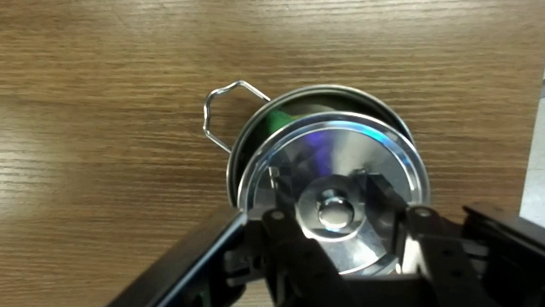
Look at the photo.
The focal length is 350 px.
Q1. Can you tell how far the counter at (113,131) is from the camera? Tell me briefly.
A1. Close to 8.4 in.

Q2. Can you tell how far the silver lid at (336,171) is from the camera? Tell me briefly.
A2. Close to 6.8 in.

Q3. Can you tell how far pixel (77,230) is from the camera? Tell me briefly.
A3. Close to 9.0 in.

Q4. Can you tell how far pixel (34,197) is from the camera? Tell me briefly.
A4. Close to 8.8 in.

